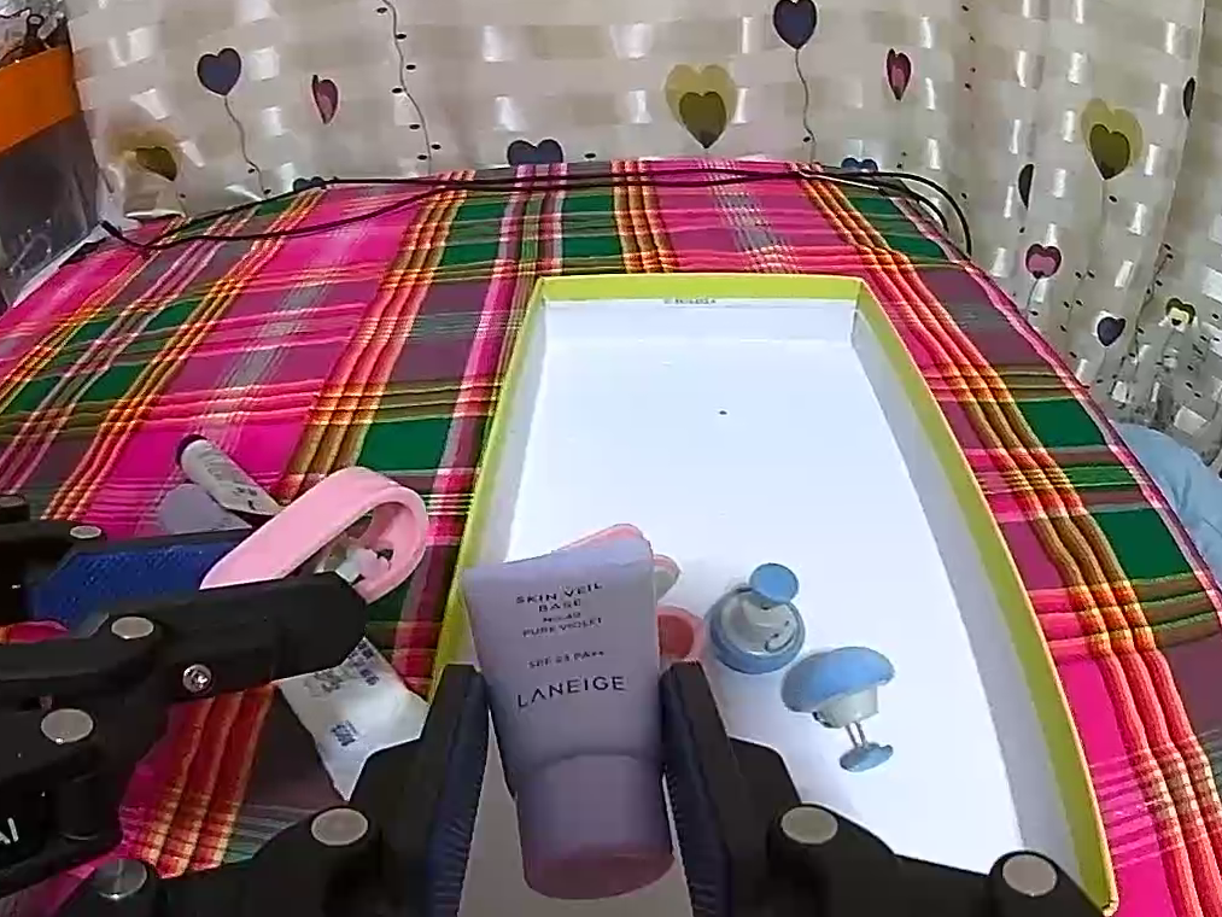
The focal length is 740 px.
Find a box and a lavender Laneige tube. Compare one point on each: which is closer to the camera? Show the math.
Box: pixel (902, 529), depth ≈ 23.9 cm
Lavender Laneige tube: pixel (576, 670), depth ≈ 11.9 cm
Comparison: 11.9 < 23.9
Closer to the camera: lavender Laneige tube
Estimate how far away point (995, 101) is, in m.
0.51
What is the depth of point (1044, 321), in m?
0.66
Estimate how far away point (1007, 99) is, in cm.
49.1
